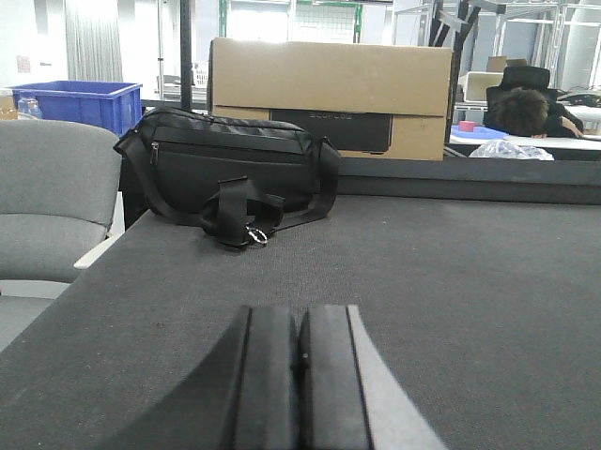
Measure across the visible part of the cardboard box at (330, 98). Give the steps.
Physical size ≈ 45.2 cm
Edge pixels: (208, 93), (446, 104)
Size in pixels = √((446 − 208)² + (104 − 93)²) = 238 px
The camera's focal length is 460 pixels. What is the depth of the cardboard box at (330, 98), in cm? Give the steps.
Depth = focal length × physical size ÷ size in pixels = 460 × 45.2 ÷ 238 = 87.4 cm
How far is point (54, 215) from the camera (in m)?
1.10
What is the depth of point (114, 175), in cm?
109.1
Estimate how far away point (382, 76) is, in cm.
86.8
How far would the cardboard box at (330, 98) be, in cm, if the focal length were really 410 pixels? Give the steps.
Depth = focal length × physical size ÷ size in pixels = 410 × 45.2 ÷ 238 = 77.9 cm
